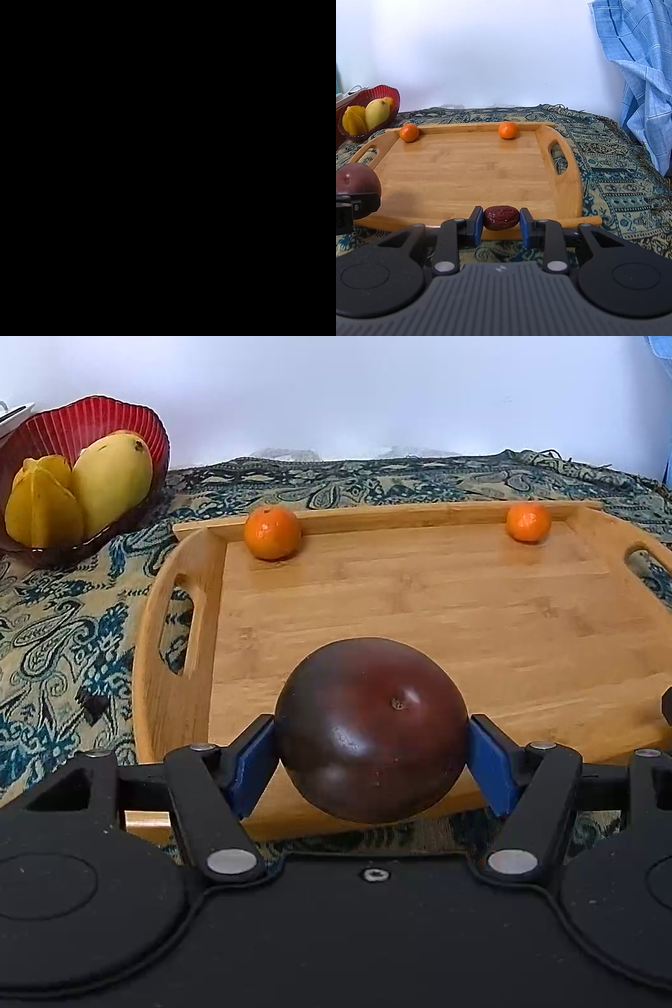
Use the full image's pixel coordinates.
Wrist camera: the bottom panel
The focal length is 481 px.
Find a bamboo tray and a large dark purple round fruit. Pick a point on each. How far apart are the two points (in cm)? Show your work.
Bamboo tray: pixel (442, 620), depth: about 29.8 cm
Large dark purple round fruit: pixel (370, 728), depth: about 12.5 cm
Offset across the image: about 4.9 cm
Depth offset = 29.8 - 12.5 = 17.3 cm
Distance = sqrt(offset across the image^2 + depth offset^2) = sqrt(4.9^2 + 17.3^2) = 18.0 cm
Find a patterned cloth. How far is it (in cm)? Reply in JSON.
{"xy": [24, 652], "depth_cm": 27.2}
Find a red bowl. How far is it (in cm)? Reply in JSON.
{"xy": [55, 439], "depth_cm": 44.1}
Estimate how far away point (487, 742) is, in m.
0.124
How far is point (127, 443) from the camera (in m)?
0.366
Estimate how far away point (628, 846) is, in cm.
5.8
